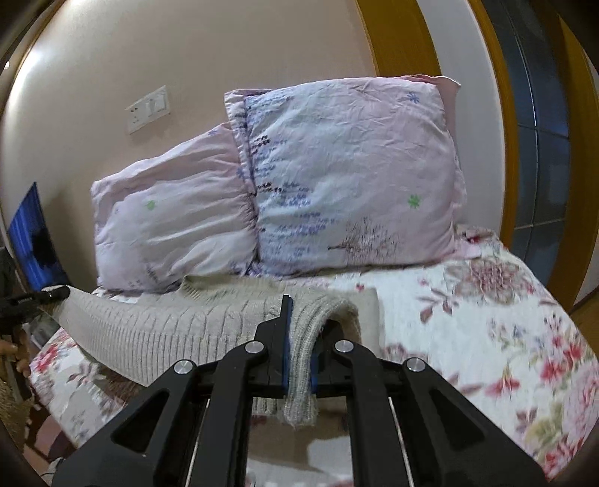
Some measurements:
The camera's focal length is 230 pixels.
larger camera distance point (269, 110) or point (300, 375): point (269, 110)
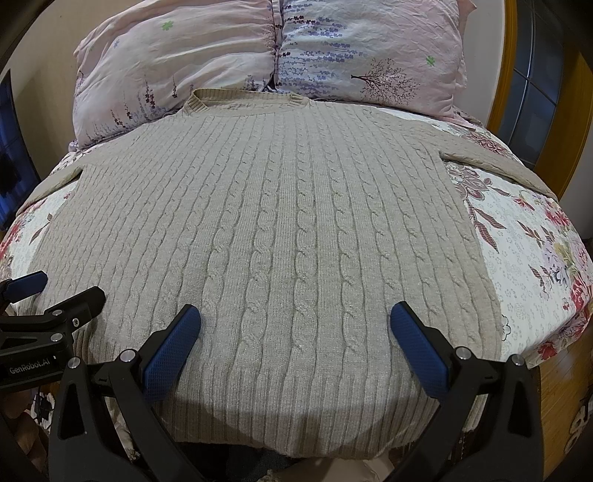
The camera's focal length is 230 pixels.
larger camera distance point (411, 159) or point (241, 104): point (241, 104)
